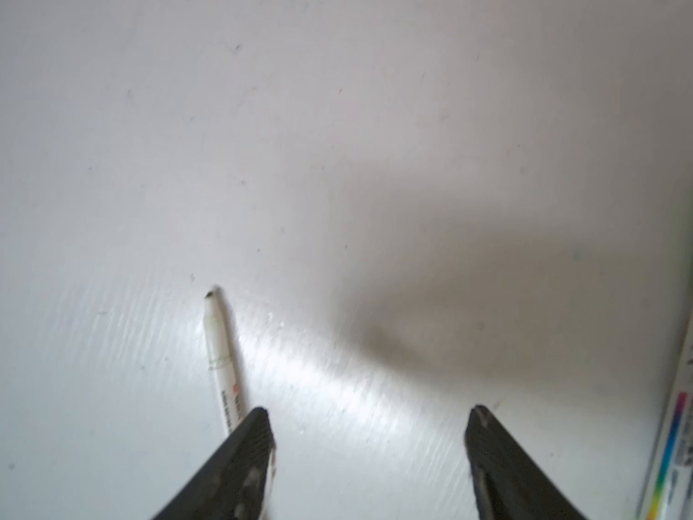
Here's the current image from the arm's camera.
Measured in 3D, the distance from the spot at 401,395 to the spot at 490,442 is 6.2 cm.
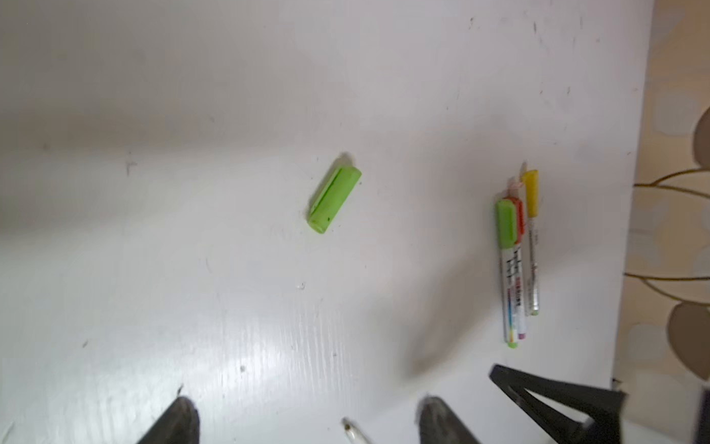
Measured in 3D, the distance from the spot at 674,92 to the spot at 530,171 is 39.0 cm.
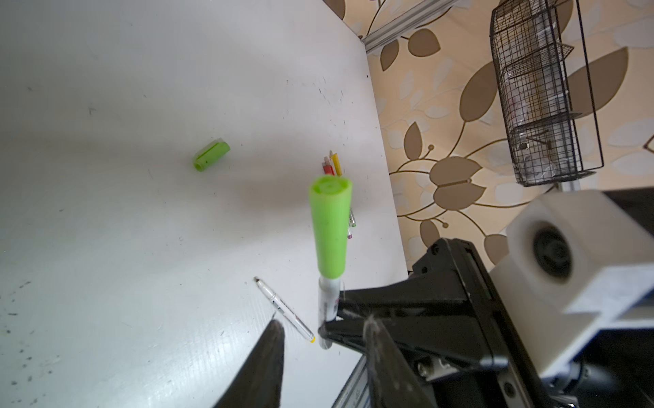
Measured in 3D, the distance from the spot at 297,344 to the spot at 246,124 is 27.2 cm.
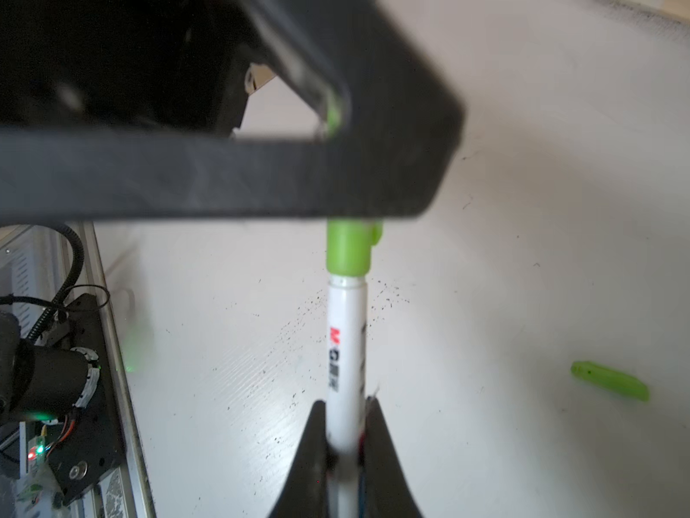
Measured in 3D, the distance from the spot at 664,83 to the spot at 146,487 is 63.0 cm.
